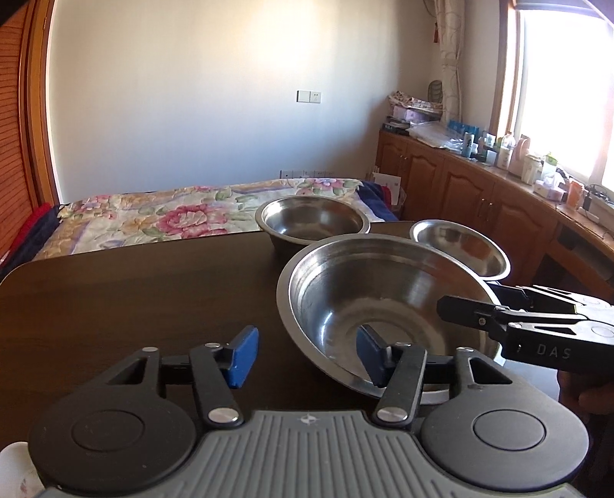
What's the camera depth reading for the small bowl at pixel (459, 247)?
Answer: 0.332 m
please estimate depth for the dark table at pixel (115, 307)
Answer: 0.225 m
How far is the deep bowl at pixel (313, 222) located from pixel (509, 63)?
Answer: 1.783 m
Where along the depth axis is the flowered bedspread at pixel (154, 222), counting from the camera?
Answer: 0.898 m
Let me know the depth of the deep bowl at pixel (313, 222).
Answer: 0.350 m
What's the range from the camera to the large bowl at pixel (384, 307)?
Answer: 0.235 m
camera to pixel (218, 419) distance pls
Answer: 0.057 m
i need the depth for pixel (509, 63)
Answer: 1.042 m
